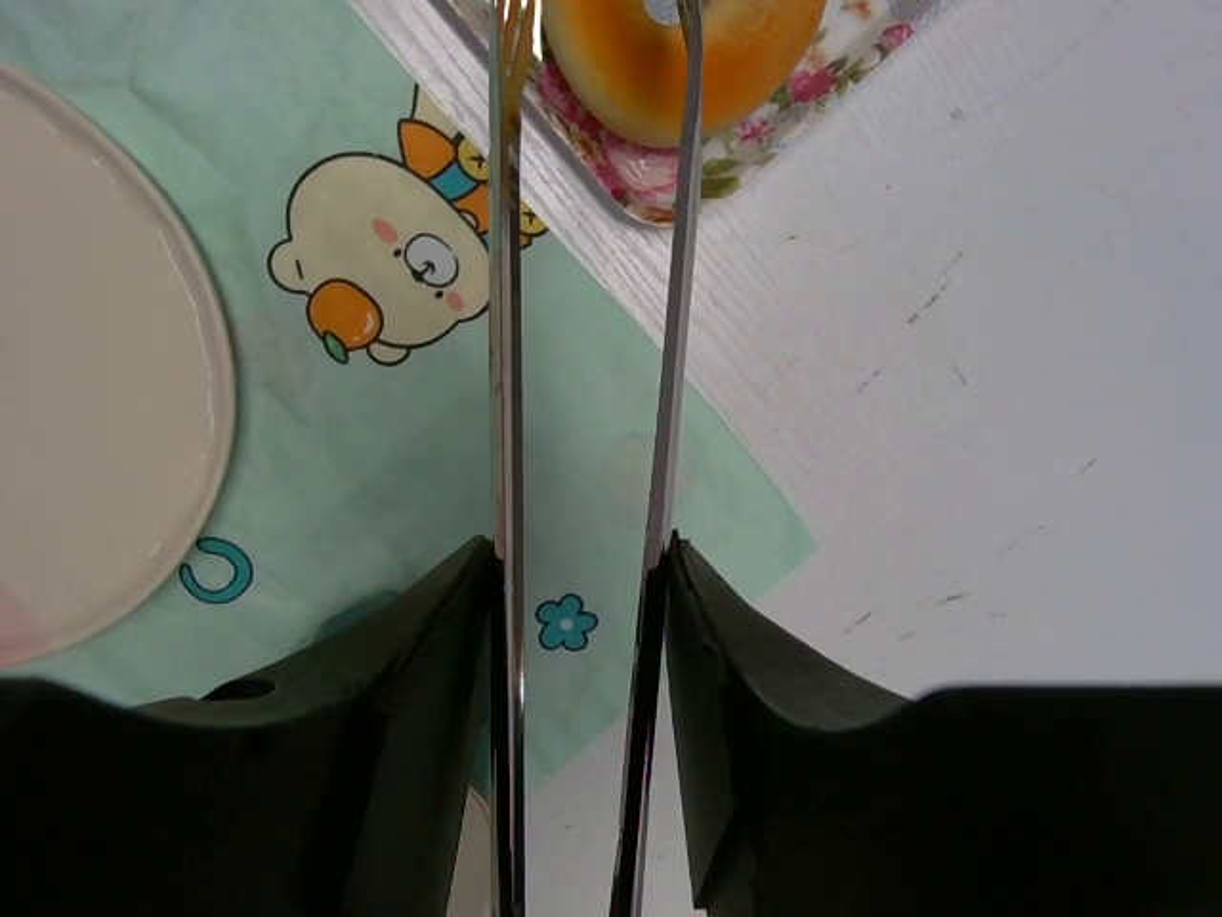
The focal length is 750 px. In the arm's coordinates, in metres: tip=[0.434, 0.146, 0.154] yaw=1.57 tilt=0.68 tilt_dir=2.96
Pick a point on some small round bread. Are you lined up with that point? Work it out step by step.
Small round bread: pixel (676, 58)
Where the gripper would land, going straight down: (544, 436)
Error right in the picture ≈ 0.038 m
Error up in the picture ≈ 0.120 m
Picture right, in the arm's axes = (cos(yaw), sin(yaw)) = (cos(1.57), sin(1.57)) = (0.001, 1.000)
Picture up, in the arm's axes = (-sin(yaw), cos(yaw)) = (-1.000, 0.001)
Move = error right × picture right + error up × picture up = 0.038 × (0.001, 1.000) + 0.120 × (-1.000, 0.001) = (-0.120, 0.038) m
Goal = tip + move = (0.434, 0.146) + (-0.120, 0.038) = (0.314, 0.184) m
Length of the move = √((-0.120)² + 0.038²) = 0.126 m
Lined up (within 0.02 m)? 0.126 ≥ 0.02, so no
